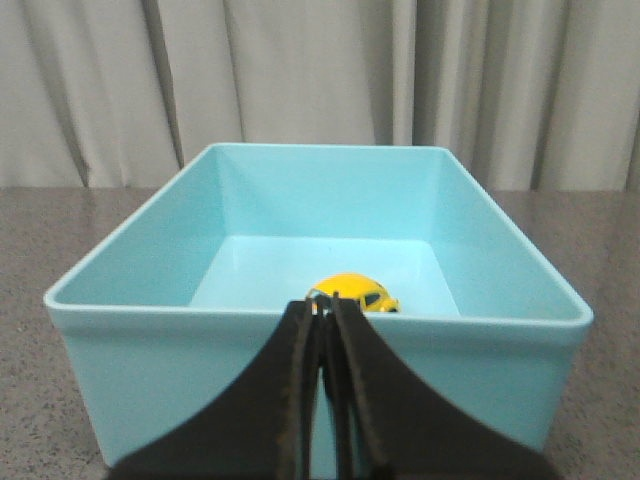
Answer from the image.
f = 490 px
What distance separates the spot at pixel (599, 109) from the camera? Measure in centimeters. 66.6 cm from the camera.
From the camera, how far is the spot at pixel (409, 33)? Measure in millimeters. Its depth is about 621 mm.
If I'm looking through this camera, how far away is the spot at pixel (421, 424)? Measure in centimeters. 6.6 cm from the camera.
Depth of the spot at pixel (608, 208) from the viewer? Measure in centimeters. 63.5 cm, roughly.
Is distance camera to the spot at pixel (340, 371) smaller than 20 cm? yes
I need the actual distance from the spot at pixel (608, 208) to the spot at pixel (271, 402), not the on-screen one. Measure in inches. Straight line: 26.7 in.
